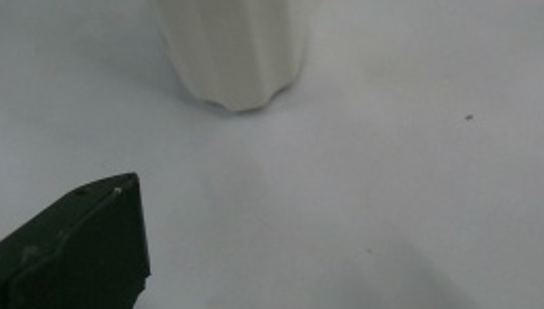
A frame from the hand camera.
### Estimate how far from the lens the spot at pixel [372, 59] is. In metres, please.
0.182 m.

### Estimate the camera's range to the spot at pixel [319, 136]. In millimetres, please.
165 mm.

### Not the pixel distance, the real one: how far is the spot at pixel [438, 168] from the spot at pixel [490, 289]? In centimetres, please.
4.4 cm.

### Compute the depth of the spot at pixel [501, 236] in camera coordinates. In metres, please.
0.137 m.

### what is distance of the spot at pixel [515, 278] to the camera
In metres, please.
0.129 m.

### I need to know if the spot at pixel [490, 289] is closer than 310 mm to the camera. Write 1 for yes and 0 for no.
1

